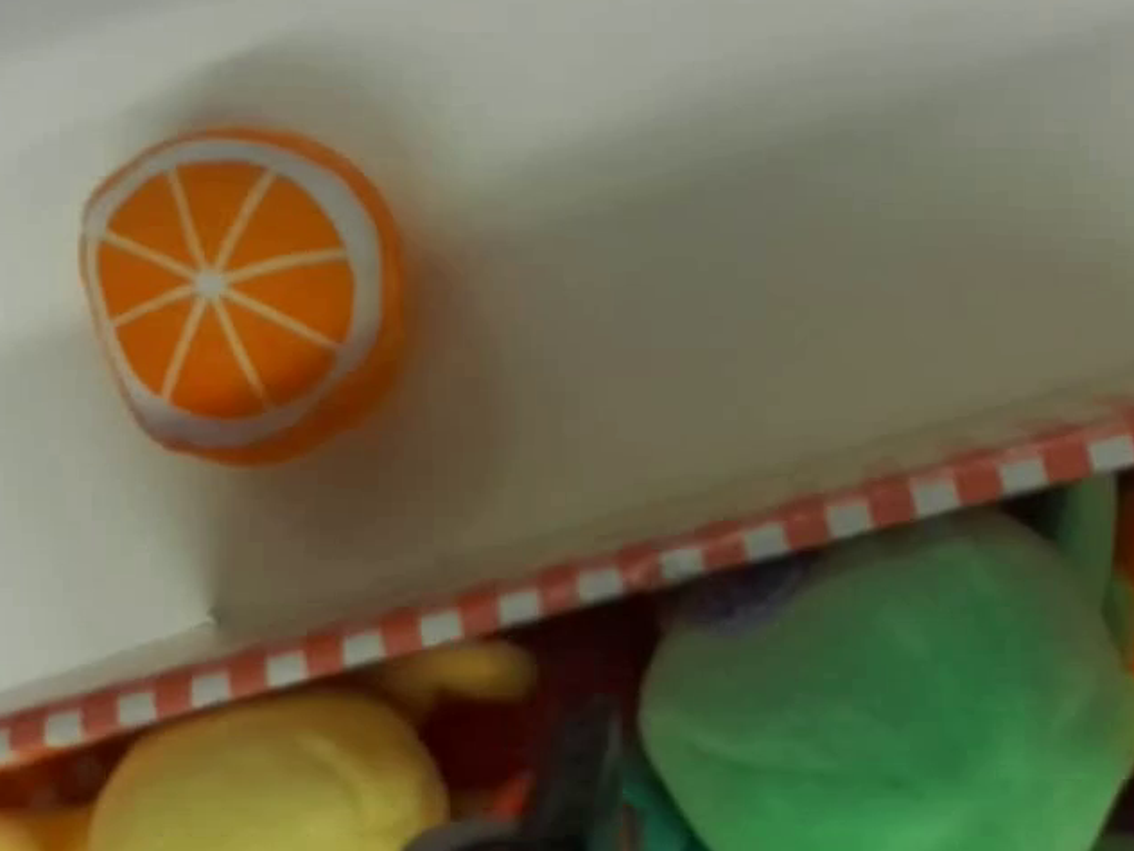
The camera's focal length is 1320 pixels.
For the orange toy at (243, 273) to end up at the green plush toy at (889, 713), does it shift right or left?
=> right
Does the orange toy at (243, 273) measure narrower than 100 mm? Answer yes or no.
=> yes
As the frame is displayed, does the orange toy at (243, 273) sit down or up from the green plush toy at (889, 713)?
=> up
